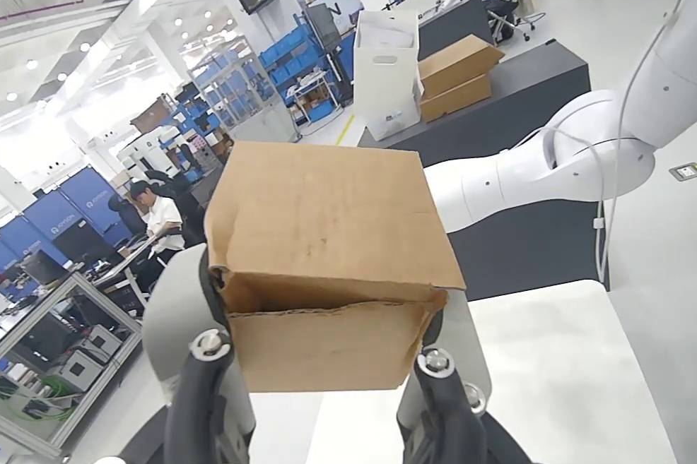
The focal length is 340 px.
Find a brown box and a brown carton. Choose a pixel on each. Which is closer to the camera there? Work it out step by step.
Brown box: at (333, 265), depth ≈ 10.2 cm
Brown carton: at (468, 57), depth ≈ 96.8 cm
Comparison: 10.2 < 96.8
Closer: brown box
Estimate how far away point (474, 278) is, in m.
1.39
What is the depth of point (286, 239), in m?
0.11
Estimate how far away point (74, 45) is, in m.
6.29
